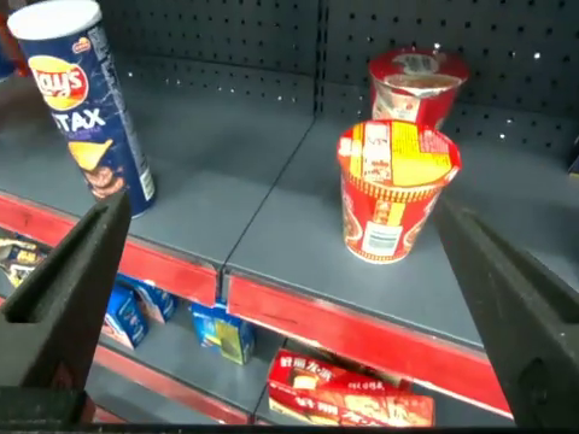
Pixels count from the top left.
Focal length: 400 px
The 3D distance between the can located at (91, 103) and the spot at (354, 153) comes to 9.1 inches.
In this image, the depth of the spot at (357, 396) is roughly 23.4 inches.
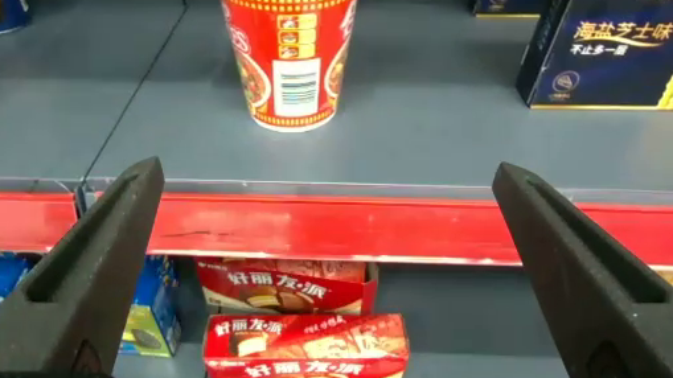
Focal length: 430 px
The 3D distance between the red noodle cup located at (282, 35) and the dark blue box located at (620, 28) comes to 8.8 inches.
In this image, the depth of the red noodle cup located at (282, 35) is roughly 10.0 inches.
